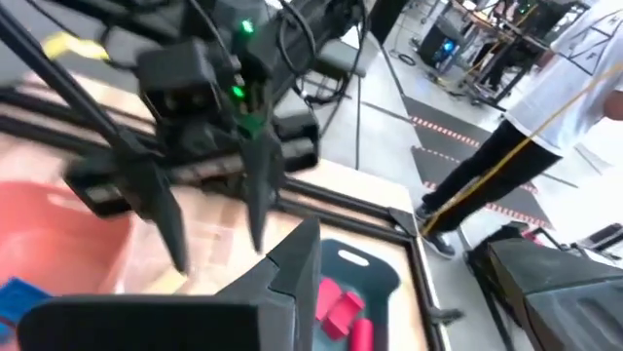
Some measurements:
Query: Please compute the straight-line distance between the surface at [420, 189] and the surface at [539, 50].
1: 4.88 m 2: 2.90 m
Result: 2
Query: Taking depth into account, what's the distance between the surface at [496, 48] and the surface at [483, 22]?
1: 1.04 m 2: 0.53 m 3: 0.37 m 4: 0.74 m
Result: 3
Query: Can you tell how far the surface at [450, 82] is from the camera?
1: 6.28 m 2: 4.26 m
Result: 2
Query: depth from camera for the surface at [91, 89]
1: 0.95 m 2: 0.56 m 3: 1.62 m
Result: 2
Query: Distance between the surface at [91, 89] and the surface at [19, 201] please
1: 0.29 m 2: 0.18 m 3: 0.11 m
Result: 1
